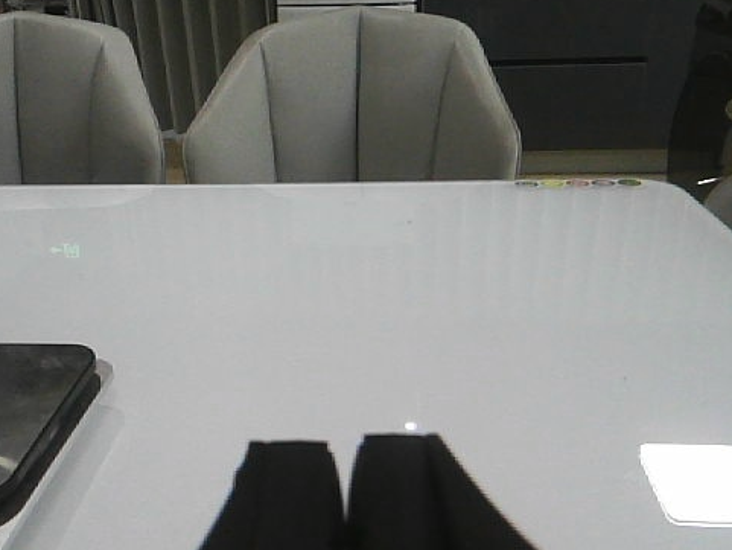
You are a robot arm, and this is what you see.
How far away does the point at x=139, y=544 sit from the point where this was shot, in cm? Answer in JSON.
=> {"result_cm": 35.3}
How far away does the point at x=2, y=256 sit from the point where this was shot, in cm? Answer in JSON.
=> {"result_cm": 69.1}
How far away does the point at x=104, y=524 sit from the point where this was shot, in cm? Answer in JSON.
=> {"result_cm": 36.5}
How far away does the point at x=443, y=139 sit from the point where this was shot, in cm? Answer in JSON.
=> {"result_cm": 110.8}
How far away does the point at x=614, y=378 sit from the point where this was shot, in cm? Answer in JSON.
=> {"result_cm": 49.2}
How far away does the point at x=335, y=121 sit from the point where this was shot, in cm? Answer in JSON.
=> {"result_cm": 116.6}
